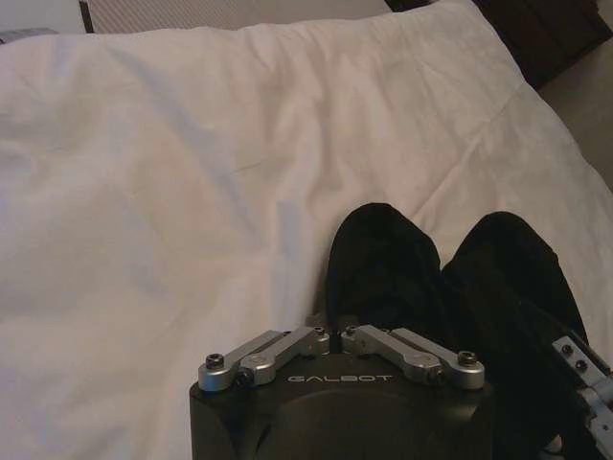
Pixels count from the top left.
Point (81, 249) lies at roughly 211 millimetres from the camera.
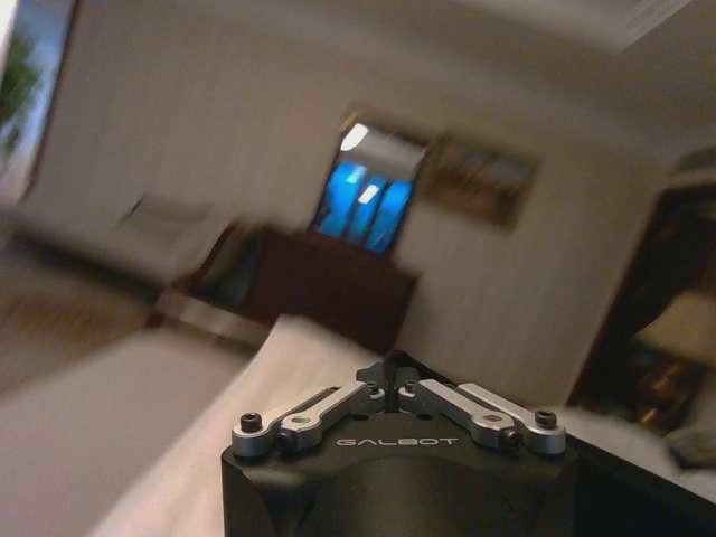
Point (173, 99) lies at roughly 3479 millimetres from the camera.
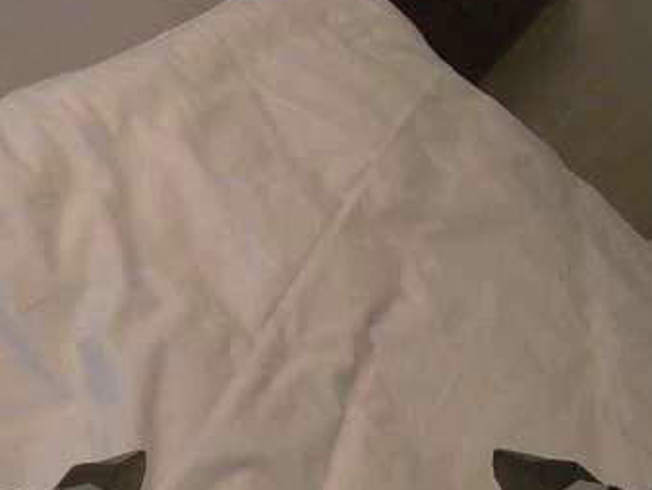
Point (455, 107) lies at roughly 1414 millimetres from the camera.
